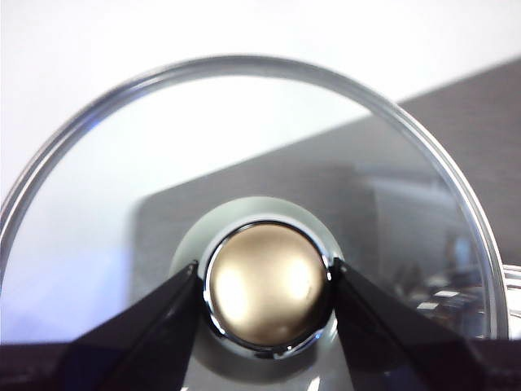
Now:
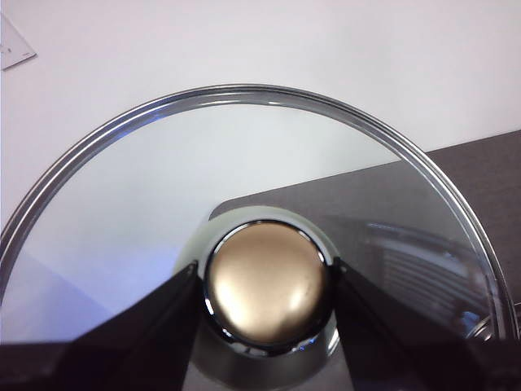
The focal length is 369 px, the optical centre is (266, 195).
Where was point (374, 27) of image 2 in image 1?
out of view
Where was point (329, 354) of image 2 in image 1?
moved
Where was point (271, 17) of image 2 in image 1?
out of view
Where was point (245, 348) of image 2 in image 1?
moved
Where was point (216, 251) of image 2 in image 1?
moved
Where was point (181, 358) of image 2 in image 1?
on the gripper
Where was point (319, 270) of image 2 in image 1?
moved
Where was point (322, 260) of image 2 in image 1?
moved
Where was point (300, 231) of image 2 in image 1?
moved
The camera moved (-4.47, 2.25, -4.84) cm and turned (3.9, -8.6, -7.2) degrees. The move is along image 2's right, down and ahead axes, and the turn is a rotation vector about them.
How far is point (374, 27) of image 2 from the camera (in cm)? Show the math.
Same point in image 1: out of view, so can't triangulate
Depth ≈ 64.2 cm
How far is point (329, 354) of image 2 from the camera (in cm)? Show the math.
Same point in image 1: it moved, so can't triangulate
Depth ≈ 12.9 cm
